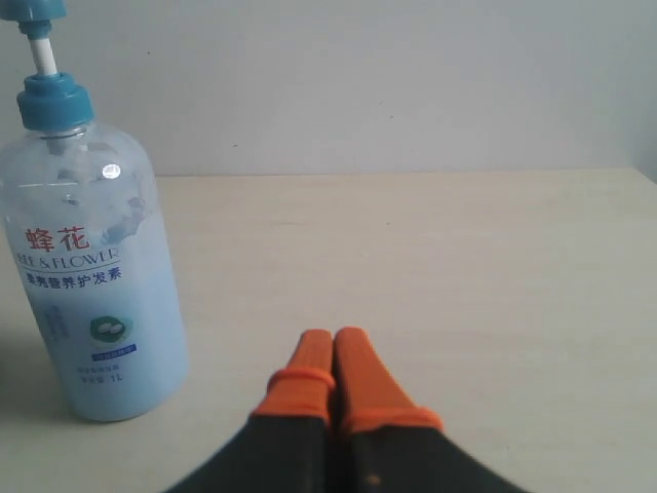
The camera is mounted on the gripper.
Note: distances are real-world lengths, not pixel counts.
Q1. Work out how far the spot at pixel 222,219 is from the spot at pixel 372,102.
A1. Just about 9.6 in.

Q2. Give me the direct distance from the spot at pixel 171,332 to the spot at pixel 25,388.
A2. About 5.1 in, straight-line.

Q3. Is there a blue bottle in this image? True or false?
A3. True.

